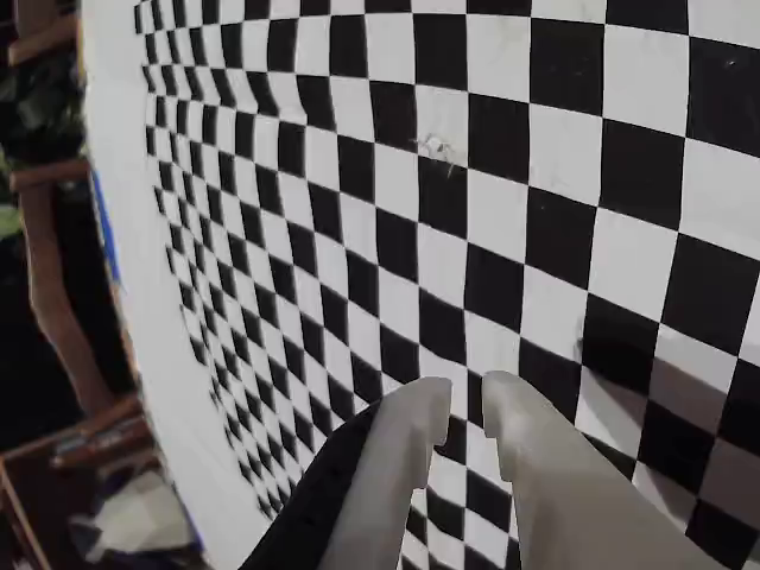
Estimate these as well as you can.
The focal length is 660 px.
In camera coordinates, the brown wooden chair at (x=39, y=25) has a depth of 51.8cm.
